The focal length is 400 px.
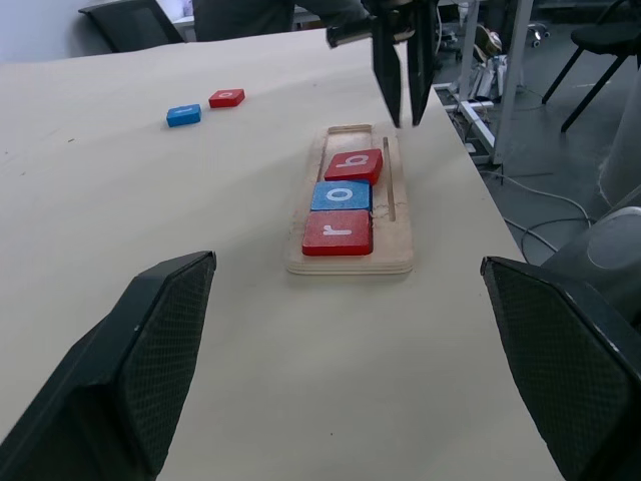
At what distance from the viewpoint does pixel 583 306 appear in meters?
0.067

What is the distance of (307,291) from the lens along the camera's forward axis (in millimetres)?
177

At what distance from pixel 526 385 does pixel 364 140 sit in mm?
225

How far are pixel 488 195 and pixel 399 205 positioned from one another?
5.5 centimetres

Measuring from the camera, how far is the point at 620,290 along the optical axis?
318mm

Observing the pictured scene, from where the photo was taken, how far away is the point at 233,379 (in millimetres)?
136

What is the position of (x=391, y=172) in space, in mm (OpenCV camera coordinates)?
(43, -43, 239)

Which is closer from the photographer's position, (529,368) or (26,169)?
(529,368)

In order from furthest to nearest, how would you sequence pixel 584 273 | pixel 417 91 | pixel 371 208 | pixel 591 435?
1. pixel 584 273
2. pixel 417 91
3. pixel 371 208
4. pixel 591 435

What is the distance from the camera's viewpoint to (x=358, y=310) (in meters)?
0.165

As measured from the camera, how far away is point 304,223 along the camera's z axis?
0.204 m

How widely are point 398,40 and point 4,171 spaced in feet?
1.095

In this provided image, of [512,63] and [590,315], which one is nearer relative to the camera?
[590,315]

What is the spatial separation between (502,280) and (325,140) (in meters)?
0.218

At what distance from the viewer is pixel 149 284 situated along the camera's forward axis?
7.3cm

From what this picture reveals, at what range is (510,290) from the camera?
0.088 meters

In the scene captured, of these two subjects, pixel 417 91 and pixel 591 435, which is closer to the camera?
pixel 591 435

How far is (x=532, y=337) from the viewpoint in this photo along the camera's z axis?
0.258 ft

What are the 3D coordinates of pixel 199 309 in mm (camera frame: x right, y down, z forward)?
(-28, 15, 90)

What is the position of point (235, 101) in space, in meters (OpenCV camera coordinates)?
(-0.084, -0.141, 0.391)

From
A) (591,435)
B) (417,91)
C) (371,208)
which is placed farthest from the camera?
(417,91)
